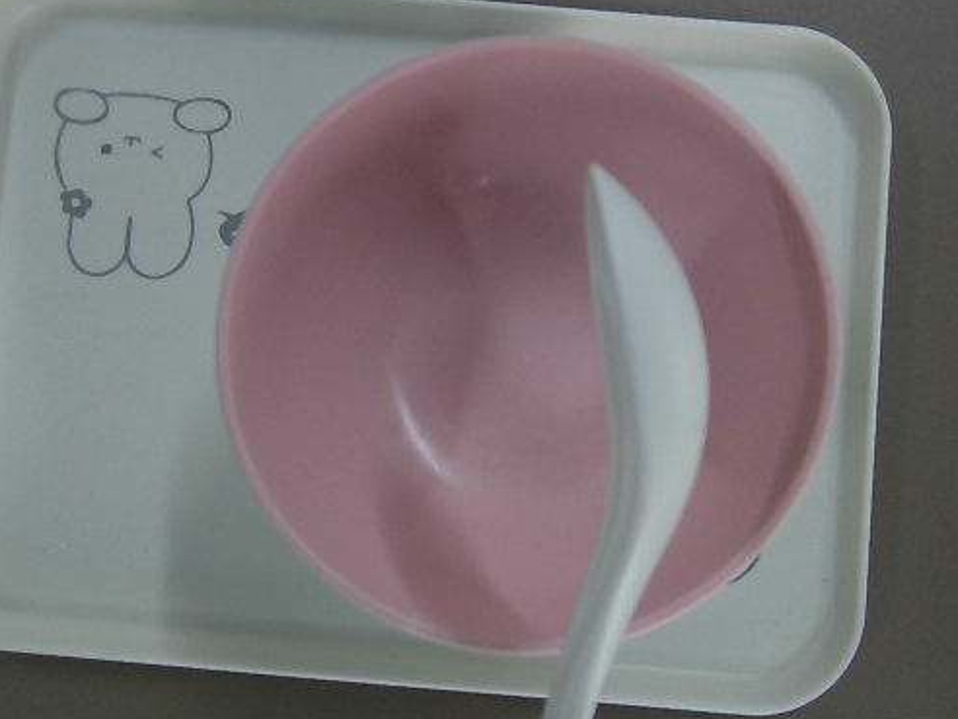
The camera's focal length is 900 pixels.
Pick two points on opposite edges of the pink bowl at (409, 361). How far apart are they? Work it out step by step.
Physical size ≈ 14.7 cm
Edges: (224, 405), (828, 280)
Size in the image = √((828 − 224)² + (405 − 280)²) = 617 px
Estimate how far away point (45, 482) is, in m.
0.291
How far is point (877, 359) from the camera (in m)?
0.294
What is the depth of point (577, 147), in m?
0.236
